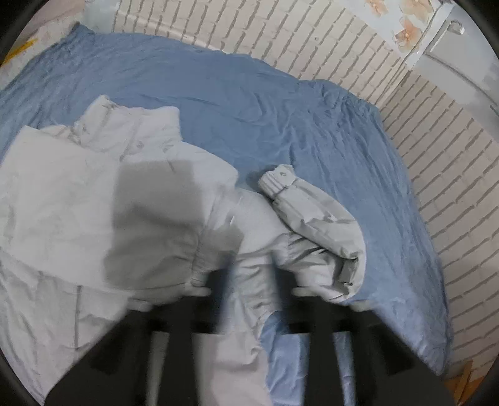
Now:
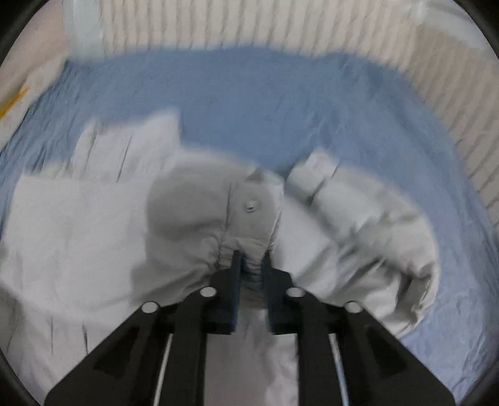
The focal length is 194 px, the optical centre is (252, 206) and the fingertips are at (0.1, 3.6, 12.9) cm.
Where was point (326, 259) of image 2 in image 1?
[280, 242]
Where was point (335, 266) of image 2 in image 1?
[287, 247]
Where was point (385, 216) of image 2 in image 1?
[328, 216]
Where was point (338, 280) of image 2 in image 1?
[288, 257]
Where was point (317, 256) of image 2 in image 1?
[273, 239]
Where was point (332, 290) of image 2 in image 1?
[283, 263]
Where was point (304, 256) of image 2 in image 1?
[263, 237]
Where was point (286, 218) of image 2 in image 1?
[253, 208]
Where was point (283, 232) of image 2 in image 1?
[249, 218]
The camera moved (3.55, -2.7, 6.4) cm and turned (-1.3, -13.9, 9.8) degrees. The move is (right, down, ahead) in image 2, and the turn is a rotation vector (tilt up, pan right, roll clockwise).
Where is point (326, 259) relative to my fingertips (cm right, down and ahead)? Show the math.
Same point in image 1: (280, 242)
Lens distortion: too large to triangulate
Estimated depth ≈ 18.4 cm
Right of the camera ≈ 7.6 cm
Down from the camera ≈ 5.5 cm
Offset = (right, down, depth) - fingertips = (7.6, 5.5, 18.4) - (0.1, 3.6, 12.9) = (7.5, 1.9, 5.5) cm
Between the fingers? no
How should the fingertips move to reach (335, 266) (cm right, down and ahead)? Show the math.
Same point in image 1: (287, 247)
Lens distortion: too large to triangulate
Estimated depth ≈ 18.1 cm
Right of the camera ≈ 8.6 cm
Down from the camera ≈ 6.1 cm
Offset = (right, down, depth) - fingertips = (8.6, 6.1, 18.1) - (0.1, 3.6, 12.9) = (8.5, 2.5, 5.2) cm
Between the fingers? no
